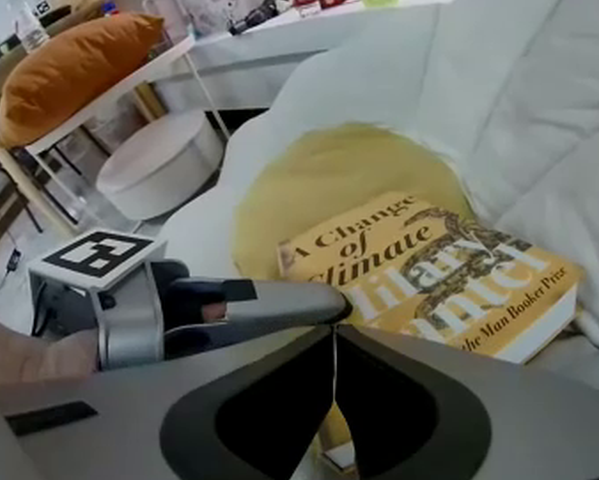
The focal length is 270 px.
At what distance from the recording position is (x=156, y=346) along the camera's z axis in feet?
0.339

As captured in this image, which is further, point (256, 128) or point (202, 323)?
point (256, 128)

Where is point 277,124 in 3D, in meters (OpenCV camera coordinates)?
(-0.051, -0.236, 0.522)

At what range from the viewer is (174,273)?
149mm

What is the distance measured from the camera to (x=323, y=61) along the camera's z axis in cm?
49.0

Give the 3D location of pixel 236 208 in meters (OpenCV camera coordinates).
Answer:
(-0.107, -0.052, 0.453)

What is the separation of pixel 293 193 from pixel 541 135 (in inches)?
12.78

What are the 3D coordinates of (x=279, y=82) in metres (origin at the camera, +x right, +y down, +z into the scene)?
(-0.081, -0.514, 0.788)

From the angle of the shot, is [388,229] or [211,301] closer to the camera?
[211,301]

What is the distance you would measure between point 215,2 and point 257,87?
34.3 centimetres

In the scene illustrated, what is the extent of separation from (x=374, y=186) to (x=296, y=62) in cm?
58.1

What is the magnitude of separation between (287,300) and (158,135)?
930 mm

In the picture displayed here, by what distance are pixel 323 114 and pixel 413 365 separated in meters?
0.487

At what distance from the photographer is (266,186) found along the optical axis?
43.8 centimetres

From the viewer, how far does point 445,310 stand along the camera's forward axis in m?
0.134

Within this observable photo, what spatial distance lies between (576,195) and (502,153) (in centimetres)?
15.1

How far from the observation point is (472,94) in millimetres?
296

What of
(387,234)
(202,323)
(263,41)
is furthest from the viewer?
(263,41)

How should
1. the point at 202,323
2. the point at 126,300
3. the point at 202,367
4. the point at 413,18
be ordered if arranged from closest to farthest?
the point at 202,367
the point at 126,300
the point at 202,323
the point at 413,18

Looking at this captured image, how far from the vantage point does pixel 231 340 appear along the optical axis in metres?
0.142

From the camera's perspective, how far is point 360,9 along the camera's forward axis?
1.562ft

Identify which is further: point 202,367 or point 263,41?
point 263,41

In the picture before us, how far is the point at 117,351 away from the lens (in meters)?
0.099
